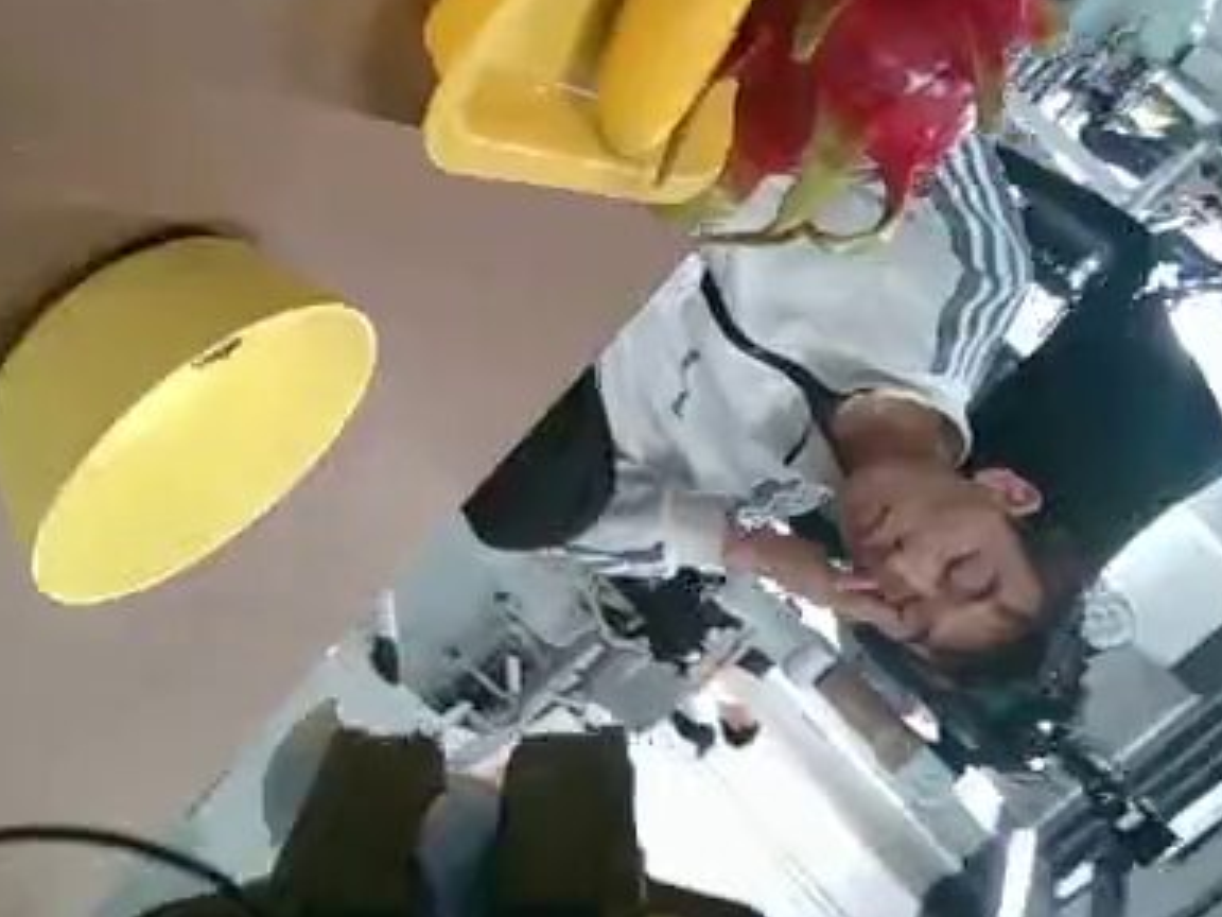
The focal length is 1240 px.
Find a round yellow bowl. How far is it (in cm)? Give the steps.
Position in the image: (97, 405)
Opposite edges: (10, 515), (321, 292)
Size in the image = √((321 − 10)² + (515 − 292)²) = 383 px
Actual size ≈ 10.0 cm
Depth = focal length × actual size ÷ size in the image = 1240 × 10.0 ÷ 383 = 32.4 cm
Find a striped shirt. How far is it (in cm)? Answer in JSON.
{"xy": [905, 316], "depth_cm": 108.4}
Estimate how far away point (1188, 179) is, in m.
5.539
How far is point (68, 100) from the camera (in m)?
0.279
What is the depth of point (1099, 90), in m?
5.691
